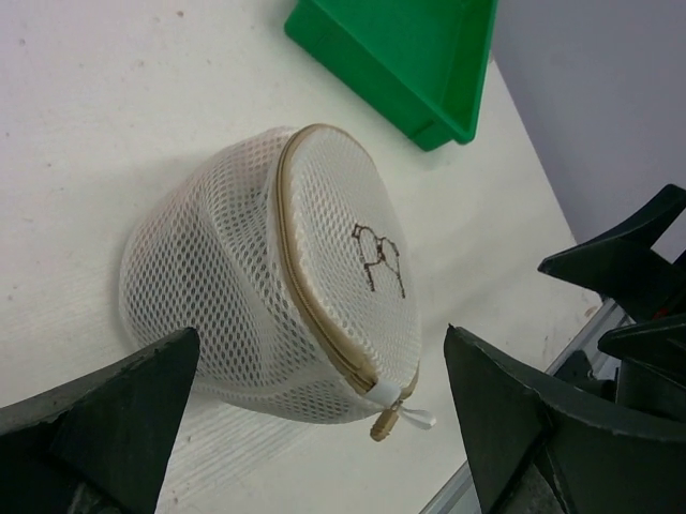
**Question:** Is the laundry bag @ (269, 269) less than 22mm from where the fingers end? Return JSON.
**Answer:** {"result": false}

